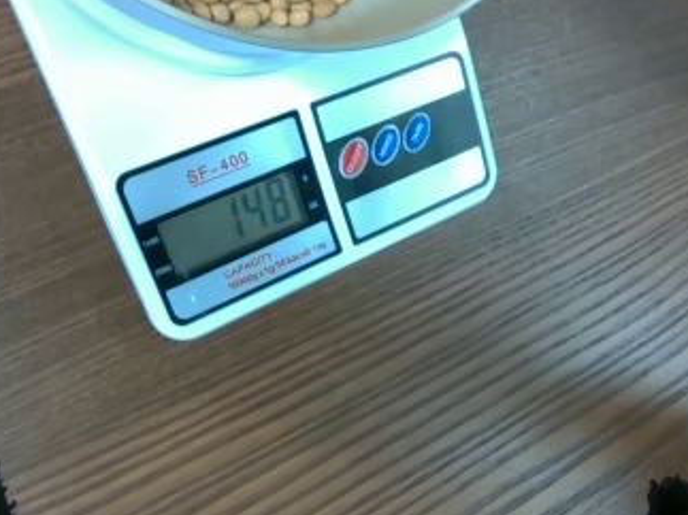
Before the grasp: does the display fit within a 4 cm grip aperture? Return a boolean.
True

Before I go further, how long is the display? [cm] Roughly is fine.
Somewhere around 5 cm.

